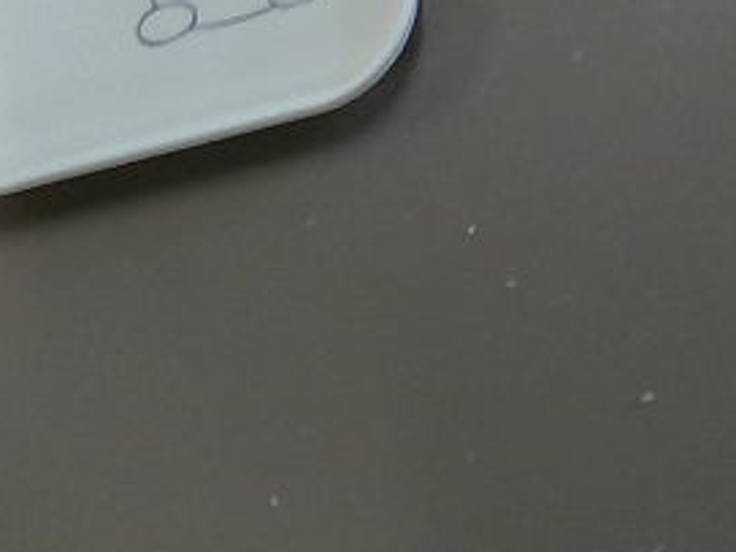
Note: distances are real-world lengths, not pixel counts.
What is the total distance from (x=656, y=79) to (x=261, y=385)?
13.5 cm

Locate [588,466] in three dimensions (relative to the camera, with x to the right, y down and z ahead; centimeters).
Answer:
(5.6, 4.8, 31.6)

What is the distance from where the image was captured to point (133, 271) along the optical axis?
36.5cm

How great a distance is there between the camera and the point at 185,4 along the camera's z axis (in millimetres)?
368

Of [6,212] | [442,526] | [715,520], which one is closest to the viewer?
[715,520]

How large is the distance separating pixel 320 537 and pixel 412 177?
9.8cm

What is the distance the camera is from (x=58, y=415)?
367mm

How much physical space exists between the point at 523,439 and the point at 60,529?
0.134 metres

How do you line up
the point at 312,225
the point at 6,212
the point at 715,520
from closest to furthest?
the point at 715,520 < the point at 312,225 < the point at 6,212

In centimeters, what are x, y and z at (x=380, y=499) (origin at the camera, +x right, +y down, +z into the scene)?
(0.3, 5.8, 33.3)

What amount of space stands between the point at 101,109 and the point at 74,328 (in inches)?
2.53

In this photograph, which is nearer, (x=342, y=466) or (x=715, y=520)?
(x=715, y=520)

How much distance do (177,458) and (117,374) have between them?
30 mm

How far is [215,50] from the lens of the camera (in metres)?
0.362

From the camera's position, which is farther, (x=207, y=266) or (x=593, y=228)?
(x=207, y=266)

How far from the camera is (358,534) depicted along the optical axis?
33.4 centimetres

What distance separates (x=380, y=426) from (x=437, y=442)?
1.6cm

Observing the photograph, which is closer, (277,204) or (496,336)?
(496,336)

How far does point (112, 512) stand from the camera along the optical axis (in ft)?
1.175

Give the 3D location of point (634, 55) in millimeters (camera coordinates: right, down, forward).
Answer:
(71, -58, 324)

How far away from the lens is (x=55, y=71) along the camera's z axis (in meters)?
0.379

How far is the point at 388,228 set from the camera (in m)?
0.341

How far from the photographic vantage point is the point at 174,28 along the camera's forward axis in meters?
0.368
